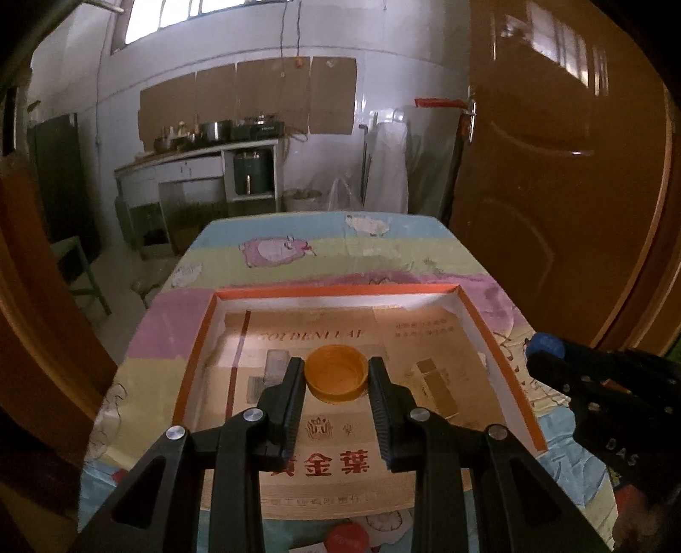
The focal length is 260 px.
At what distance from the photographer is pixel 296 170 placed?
5.920ft

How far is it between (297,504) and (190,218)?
1.982 meters

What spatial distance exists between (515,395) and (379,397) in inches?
7.40

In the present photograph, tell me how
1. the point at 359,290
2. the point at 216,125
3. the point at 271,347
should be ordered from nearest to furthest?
the point at 271,347, the point at 359,290, the point at 216,125

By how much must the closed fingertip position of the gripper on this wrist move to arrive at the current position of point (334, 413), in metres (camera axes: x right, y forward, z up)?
(-0.002, 0.074, -0.062)

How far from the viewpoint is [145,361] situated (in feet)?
0.744

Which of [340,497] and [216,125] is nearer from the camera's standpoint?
[340,497]

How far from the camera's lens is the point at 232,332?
0.893 ft

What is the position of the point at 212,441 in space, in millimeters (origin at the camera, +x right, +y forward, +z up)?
(-41, 69, -47)

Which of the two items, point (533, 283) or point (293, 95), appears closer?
point (533, 283)

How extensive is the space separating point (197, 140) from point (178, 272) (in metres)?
1.405

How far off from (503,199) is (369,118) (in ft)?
4.841

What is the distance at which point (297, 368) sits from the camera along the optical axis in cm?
11.2

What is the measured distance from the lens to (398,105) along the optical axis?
1589 millimetres

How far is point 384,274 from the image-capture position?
37.6 cm

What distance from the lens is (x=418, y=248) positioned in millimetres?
453

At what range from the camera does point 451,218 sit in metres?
1.059

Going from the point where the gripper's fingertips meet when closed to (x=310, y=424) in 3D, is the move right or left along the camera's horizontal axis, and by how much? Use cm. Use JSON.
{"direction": "left", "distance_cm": 2.2}

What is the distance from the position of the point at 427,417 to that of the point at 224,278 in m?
0.346

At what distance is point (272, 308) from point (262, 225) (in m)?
0.277

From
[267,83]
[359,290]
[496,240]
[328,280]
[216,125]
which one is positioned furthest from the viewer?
[267,83]

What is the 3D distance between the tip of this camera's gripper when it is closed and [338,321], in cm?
16.2

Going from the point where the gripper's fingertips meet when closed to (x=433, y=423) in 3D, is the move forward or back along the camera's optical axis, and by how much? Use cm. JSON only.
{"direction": "back", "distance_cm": 5.7}

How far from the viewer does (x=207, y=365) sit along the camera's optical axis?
23.3 cm

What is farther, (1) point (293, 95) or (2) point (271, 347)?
(1) point (293, 95)

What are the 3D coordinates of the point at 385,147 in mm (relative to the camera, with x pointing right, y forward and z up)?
(250, 1180, 775)

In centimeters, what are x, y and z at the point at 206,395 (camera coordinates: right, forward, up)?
(-12.0, 20.7, -9.1)
